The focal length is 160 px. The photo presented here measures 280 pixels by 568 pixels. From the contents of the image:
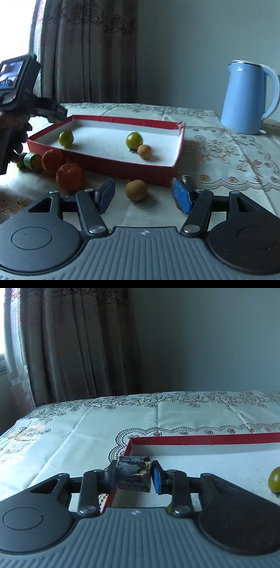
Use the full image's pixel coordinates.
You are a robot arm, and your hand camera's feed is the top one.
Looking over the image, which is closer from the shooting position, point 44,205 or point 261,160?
point 44,205

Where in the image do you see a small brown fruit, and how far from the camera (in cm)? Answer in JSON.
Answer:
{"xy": [144, 151], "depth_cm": 28.5}

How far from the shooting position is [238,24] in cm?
74.1

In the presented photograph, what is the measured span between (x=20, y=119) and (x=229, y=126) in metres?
0.541

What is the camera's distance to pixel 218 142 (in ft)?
1.200

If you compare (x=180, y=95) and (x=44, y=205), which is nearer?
(x=44, y=205)

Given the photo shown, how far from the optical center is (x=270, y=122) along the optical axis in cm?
57.8

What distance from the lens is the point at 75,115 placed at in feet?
1.464

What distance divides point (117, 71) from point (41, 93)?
2.189ft

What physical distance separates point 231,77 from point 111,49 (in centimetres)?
103.9

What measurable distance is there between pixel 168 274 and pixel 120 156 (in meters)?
0.271

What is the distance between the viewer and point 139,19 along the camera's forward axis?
115.4 cm

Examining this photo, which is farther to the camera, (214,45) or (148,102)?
(148,102)

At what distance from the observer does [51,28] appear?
67.6 centimetres

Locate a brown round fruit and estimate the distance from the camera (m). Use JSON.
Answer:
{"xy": [136, 190], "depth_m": 0.190}

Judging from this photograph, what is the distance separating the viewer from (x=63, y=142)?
0.318 meters

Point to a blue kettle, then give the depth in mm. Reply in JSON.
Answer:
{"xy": [247, 97], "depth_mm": 396}

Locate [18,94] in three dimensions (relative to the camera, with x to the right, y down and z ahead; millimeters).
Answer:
(-166, -63, 168)

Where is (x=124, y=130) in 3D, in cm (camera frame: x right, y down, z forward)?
(-4.0, -2.5, 41.3)

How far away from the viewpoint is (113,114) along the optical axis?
564mm
